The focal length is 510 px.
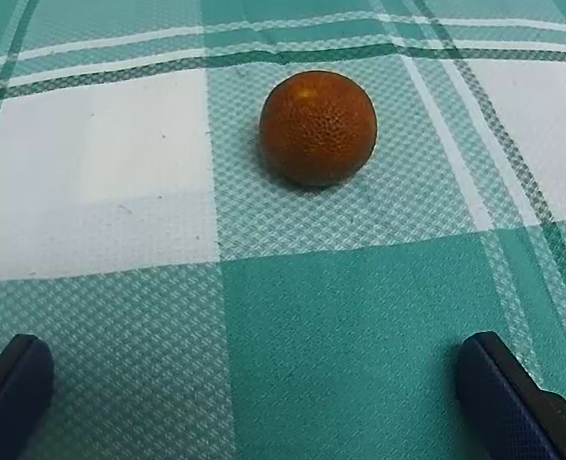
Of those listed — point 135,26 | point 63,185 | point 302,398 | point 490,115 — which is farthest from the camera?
point 135,26

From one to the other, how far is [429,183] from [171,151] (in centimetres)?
7.6

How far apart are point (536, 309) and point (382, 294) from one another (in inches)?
1.66

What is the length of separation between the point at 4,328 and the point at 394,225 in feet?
0.35

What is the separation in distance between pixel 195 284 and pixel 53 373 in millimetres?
41

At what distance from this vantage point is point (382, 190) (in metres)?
0.14

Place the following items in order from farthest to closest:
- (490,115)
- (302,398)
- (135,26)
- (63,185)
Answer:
(135,26)
(490,115)
(63,185)
(302,398)

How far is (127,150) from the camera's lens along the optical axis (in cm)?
14.9

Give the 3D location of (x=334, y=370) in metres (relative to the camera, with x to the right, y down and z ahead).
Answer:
(0.012, 0.032, 0.113)

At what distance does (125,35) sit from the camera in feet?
0.60

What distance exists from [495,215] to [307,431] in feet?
0.26

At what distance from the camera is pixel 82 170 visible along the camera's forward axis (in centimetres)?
14.4

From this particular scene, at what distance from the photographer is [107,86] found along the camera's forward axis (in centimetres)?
16.5

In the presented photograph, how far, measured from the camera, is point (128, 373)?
0.11 m

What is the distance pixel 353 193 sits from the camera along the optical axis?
14.1 cm

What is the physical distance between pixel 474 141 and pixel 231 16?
0.345 feet

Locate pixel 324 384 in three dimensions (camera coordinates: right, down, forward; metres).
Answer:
(0.009, 0.034, 0.111)

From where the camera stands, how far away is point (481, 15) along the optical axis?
19.8cm

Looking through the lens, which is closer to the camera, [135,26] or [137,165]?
[137,165]

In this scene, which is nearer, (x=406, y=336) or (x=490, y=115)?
(x=406, y=336)

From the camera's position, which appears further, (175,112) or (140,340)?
(175,112)

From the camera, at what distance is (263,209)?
13.7cm

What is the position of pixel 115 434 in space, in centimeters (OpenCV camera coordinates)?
(-3.6, 4.5, 10.2)
